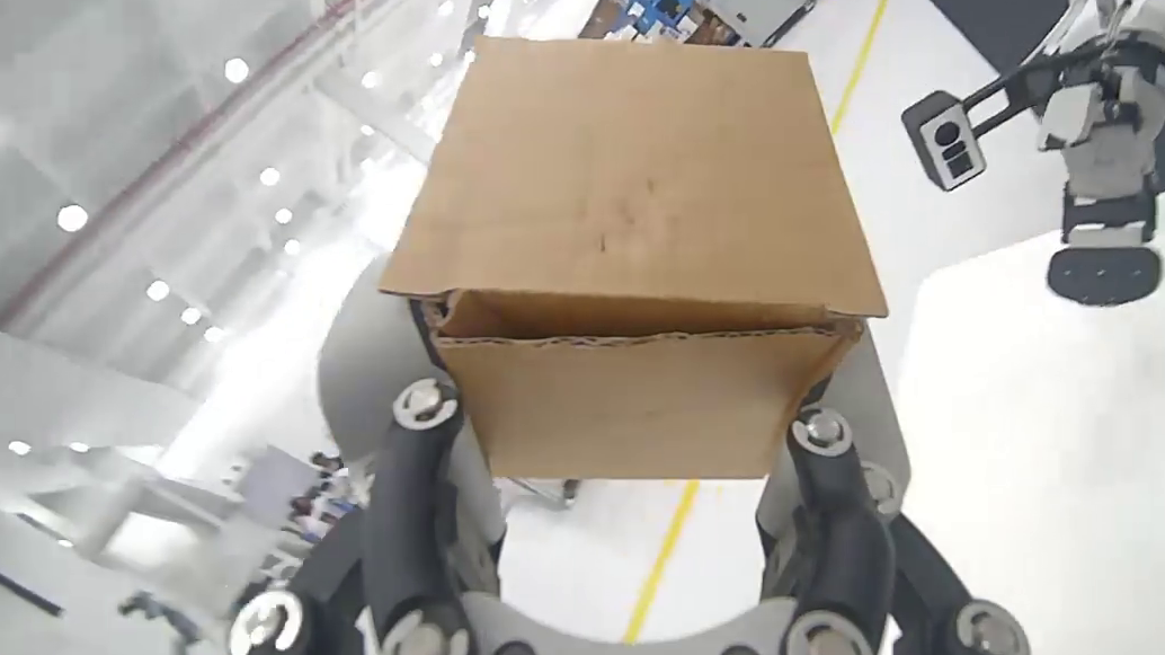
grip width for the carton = 8.5 cm
